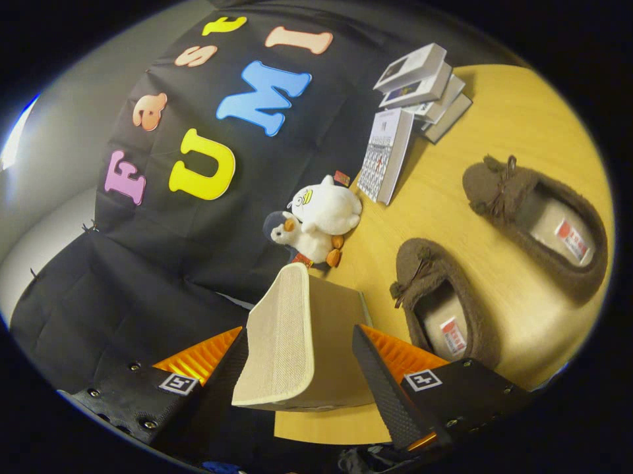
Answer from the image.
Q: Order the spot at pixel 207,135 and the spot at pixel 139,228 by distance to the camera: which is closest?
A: In the comparison between the spot at pixel 207,135 and the spot at pixel 139,228, the closer to the camera is the spot at pixel 207,135.
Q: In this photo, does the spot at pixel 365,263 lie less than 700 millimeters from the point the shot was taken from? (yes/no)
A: yes
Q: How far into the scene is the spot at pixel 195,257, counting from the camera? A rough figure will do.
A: The depth of the spot at pixel 195,257 is 977 millimeters.
